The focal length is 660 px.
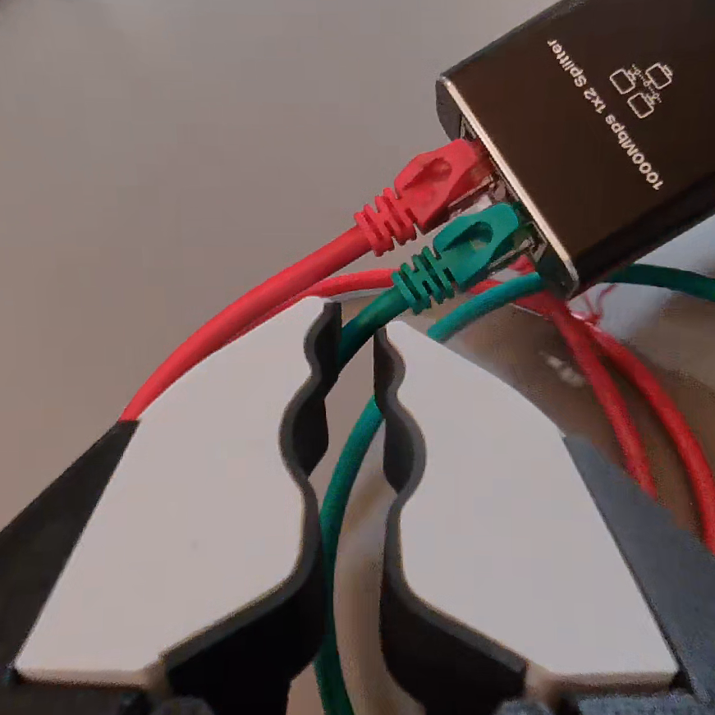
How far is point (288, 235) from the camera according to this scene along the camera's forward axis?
0.24 meters

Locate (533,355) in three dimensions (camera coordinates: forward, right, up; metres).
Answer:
(0.203, 0.054, 0.000)

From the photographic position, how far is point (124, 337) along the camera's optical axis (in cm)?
23.0

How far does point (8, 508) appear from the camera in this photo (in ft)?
0.68

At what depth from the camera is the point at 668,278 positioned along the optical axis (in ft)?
0.61

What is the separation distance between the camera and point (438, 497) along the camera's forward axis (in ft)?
0.27

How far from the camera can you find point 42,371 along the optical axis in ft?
0.75

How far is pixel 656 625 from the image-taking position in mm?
67

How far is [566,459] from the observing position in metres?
0.09

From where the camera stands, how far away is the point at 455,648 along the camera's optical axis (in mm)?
67
